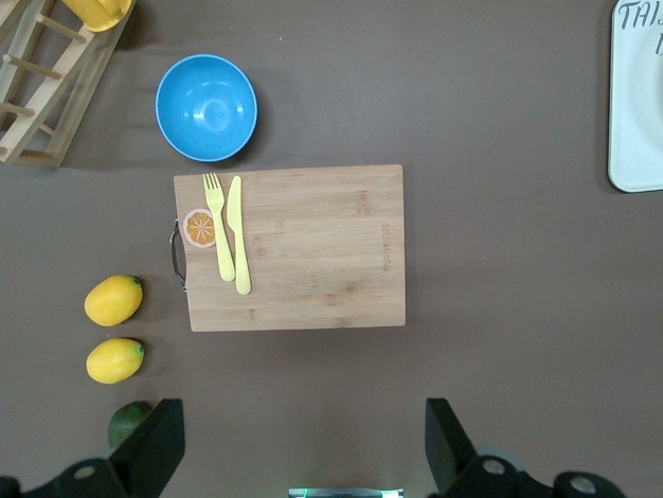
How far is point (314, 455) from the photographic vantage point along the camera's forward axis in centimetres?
67.2

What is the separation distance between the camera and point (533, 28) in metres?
0.551

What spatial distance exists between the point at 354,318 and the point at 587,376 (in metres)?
0.377

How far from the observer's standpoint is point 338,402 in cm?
65.3

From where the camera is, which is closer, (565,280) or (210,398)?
(565,280)

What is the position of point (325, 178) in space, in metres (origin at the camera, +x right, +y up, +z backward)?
(-0.008, 0.100, -0.583)

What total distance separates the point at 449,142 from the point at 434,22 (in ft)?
0.526

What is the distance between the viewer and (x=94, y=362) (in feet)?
1.959

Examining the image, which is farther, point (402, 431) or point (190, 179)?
point (402, 431)

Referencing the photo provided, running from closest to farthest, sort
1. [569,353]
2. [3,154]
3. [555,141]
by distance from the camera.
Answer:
[3,154], [555,141], [569,353]

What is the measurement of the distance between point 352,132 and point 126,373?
1.599 feet

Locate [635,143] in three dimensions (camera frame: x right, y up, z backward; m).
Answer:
(0.425, 0.147, -0.568)

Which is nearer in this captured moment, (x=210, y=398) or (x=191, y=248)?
(x=191, y=248)

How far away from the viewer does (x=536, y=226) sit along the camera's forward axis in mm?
595

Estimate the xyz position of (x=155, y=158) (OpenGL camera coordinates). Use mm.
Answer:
(-258, 132, -599)

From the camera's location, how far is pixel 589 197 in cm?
58.6

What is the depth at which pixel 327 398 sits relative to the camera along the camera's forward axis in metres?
0.653

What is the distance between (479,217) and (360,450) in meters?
0.418

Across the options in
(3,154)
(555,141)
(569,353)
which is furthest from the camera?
(569,353)

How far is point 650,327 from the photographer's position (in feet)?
2.016

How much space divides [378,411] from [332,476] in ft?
0.466

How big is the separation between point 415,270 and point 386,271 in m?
0.047

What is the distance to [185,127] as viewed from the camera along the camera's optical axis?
1.844ft
